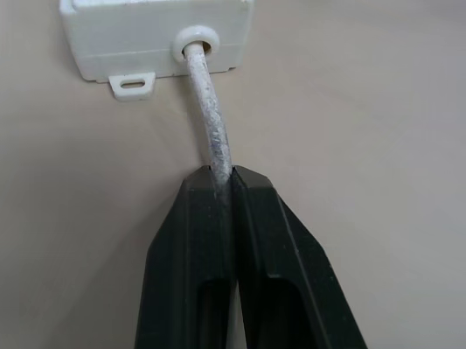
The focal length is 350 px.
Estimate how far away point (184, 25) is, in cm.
10.8
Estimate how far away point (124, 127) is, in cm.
11.6
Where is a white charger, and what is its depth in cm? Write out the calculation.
Pixel: (139, 1)
Edges: (63, 21), (250, 21)
Size in pixels = 250 − 63 = 187 px
Actual size ≈ 5.8 cm
Distance from the camera = focal length × actual size ÷ size in pixels = 350 × 5.8 ÷ 187 = 10.9 cm
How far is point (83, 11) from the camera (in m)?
0.10
